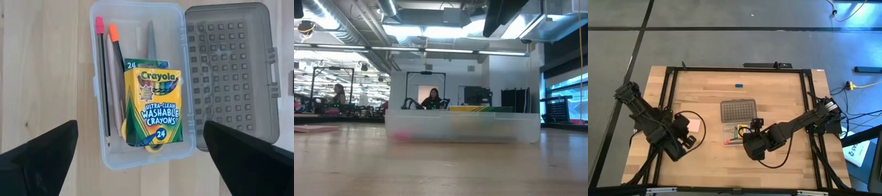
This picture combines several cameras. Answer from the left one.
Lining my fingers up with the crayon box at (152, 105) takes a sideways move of 2 cm to the right.
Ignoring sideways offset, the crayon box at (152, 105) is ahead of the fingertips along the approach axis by 11 cm.
